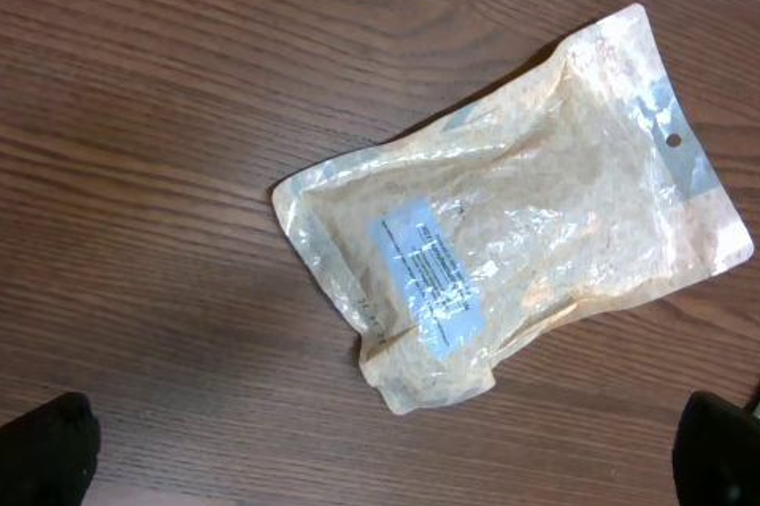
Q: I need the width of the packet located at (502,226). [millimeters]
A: It's about 132 mm across.
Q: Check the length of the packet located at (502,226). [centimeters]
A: Somewhere around 22.1 cm.
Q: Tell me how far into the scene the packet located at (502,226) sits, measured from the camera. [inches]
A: Roughly 10.3 in.
